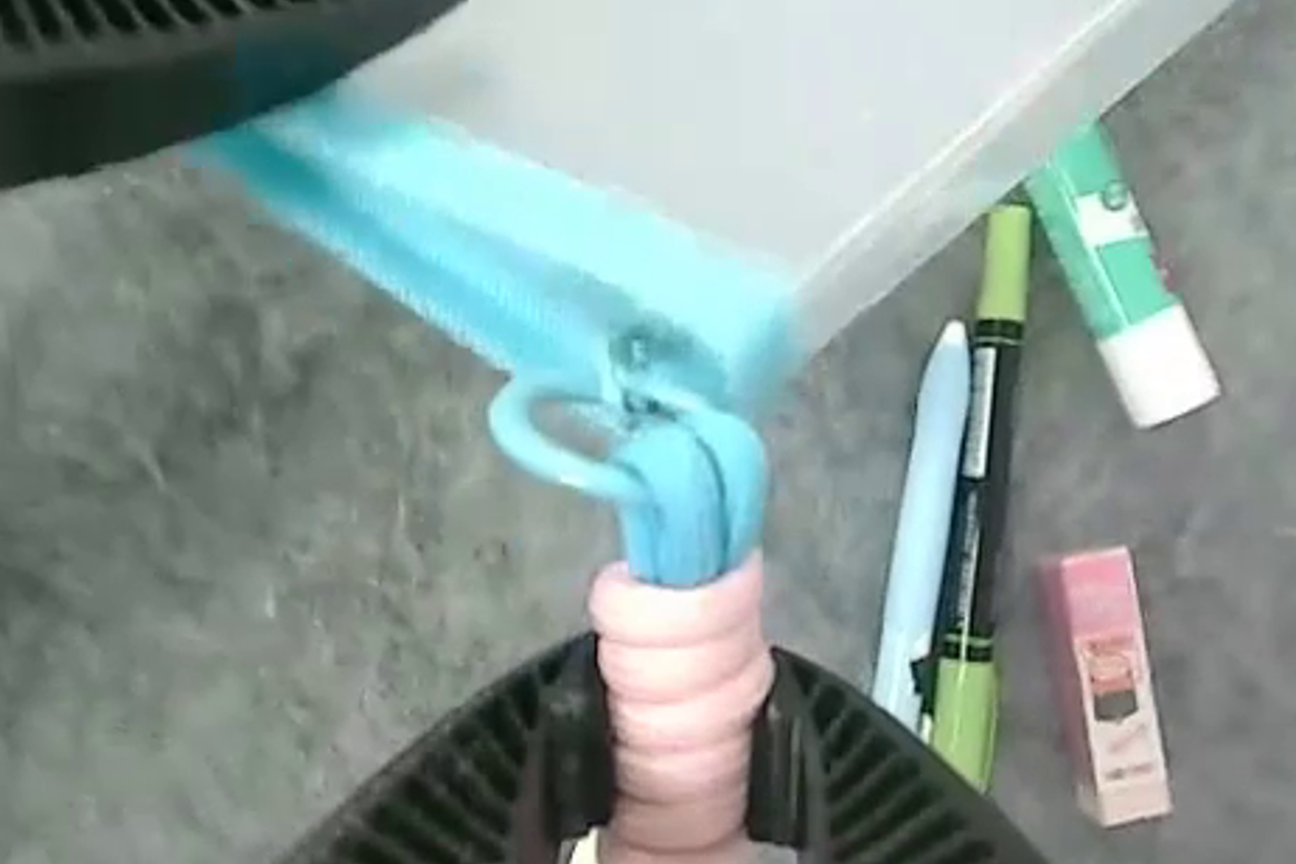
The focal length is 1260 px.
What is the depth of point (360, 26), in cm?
15.8
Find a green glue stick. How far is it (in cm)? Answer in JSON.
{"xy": [1120, 287], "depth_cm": 27.1}
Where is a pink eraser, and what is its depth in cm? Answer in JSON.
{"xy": [1106, 683], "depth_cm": 27.3}
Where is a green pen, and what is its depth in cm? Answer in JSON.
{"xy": [983, 514], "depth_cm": 27.5}
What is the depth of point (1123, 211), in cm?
27.1
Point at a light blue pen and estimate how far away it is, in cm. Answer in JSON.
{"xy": [918, 525], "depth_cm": 27.4}
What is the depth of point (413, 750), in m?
0.110
